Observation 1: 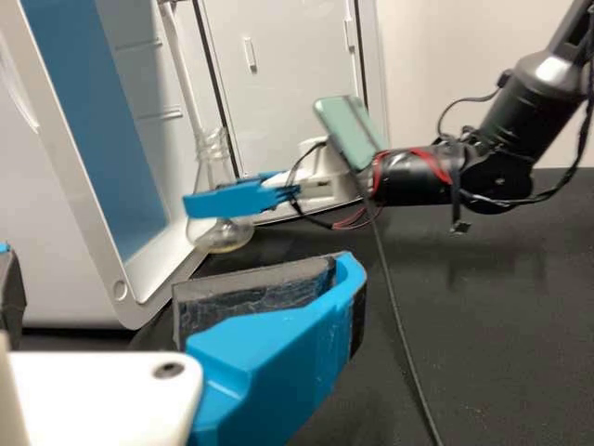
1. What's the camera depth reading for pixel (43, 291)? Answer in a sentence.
Seen from the camera, pixel (43, 291) lies at a depth of 16.3 in.
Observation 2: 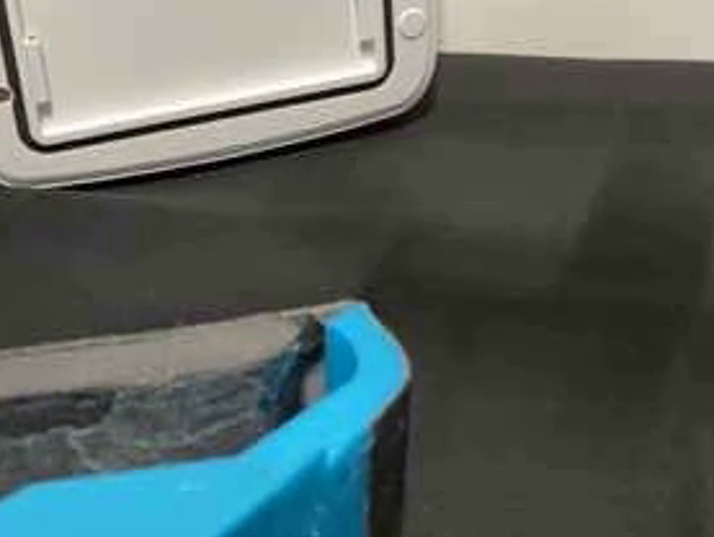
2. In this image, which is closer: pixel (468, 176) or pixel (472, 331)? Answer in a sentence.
Of pixel (468, 176) and pixel (472, 331), the camera is closer to pixel (472, 331).
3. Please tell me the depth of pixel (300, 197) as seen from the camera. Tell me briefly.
Pixel (300, 197) sits 22.8 in from the camera.
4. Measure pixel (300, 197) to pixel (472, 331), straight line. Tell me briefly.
Pixel (300, 197) and pixel (472, 331) are 6.2 in apart.
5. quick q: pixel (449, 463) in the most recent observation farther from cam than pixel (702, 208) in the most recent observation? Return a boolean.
false
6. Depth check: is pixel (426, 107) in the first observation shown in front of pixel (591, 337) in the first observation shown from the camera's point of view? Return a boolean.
false
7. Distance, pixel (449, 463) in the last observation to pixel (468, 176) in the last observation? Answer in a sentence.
Going straight from pixel (449, 463) in the last observation to pixel (468, 176) in the last observation covers 9.3 in.
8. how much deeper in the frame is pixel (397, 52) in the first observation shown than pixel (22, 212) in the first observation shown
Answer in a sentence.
Measured from the camera, pixel (397, 52) in the first observation shown sits behind pixel (22, 212) in the first observation shown by 13.1 in.
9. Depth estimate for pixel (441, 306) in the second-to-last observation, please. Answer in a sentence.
From the lens, pixel (441, 306) in the second-to-last observation is about 15.3 in away.
